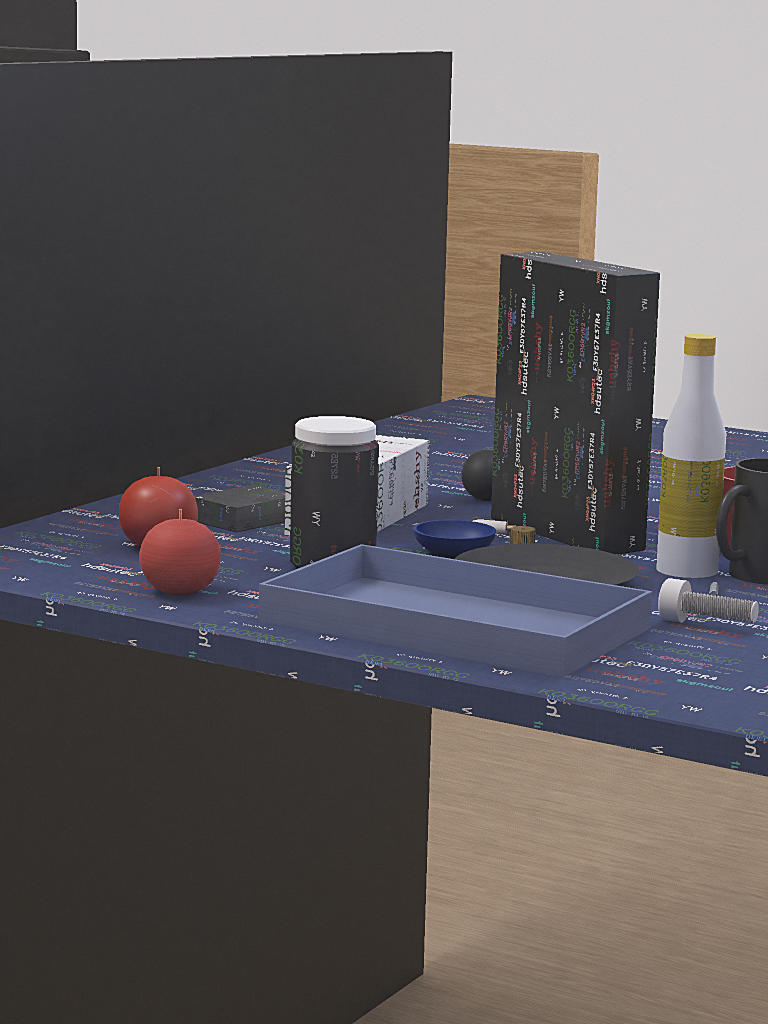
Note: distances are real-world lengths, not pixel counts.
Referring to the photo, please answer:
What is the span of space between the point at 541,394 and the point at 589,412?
78 millimetres

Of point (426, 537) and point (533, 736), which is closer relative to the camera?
point (426, 537)

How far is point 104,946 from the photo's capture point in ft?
8.90

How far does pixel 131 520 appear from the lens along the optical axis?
2.26m

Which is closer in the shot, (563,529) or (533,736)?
(563,529)

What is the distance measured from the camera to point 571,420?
233.2 cm

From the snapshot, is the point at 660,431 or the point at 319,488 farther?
the point at 660,431

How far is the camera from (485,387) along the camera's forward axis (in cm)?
552.3

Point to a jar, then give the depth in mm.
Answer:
[332,487], 2187 mm

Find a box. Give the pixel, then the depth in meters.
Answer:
[575,399], 2.323 meters

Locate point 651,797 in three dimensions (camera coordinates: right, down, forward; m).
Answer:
(0.485, 0.518, 4.201)

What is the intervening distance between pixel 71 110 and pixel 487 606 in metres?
0.75

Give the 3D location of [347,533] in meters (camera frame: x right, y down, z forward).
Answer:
(-0.035, 0.020, 2.199)

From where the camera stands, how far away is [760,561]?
2.22 m

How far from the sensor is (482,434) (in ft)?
9.58

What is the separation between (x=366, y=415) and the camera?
10.058ft

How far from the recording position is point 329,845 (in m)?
3.14

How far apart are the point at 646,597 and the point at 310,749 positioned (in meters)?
1.09

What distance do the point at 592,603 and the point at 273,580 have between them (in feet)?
0.94
